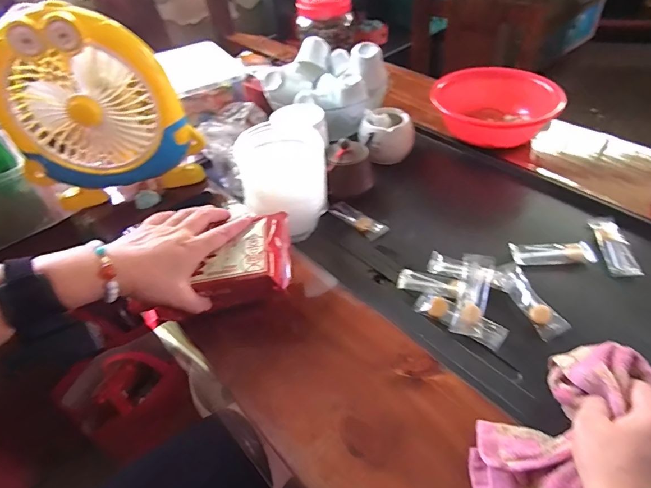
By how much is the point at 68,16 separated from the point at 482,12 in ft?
4.010

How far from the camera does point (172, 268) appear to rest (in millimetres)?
425

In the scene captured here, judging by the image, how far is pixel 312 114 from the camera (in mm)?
665

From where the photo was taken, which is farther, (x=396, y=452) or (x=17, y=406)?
(x=17, y=406)

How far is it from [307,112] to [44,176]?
0.431 m

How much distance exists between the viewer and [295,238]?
59.0 centimetres

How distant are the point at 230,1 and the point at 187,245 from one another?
5.169 ft

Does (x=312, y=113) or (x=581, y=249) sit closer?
(x=581, y=249)

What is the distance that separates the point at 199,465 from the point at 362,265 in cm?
34.0

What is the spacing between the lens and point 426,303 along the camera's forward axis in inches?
18.87

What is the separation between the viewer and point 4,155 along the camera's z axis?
2.289ft

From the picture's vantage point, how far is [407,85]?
3.240ft

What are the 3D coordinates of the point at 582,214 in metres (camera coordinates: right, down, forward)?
(0.433, -0.049, 0.604)

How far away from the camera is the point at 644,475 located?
0.243m

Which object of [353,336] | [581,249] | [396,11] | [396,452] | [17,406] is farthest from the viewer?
[396,11]

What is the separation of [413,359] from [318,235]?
25.6cm

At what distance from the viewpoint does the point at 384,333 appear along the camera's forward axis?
1.468 feet

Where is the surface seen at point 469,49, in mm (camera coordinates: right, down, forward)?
(529, -702, 1388)

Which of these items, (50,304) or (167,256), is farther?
(167,256)

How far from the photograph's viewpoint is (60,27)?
553mm

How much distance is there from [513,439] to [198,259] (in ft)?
1.217

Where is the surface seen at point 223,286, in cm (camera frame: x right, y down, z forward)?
(-11.2, 5.0, 45.1)

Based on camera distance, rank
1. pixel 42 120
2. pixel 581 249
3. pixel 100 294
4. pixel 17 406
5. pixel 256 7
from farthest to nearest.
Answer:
pixel 256 7 → pixel 17 406 → pixel 42 120 → pixel 581 249 → pixel 100 294
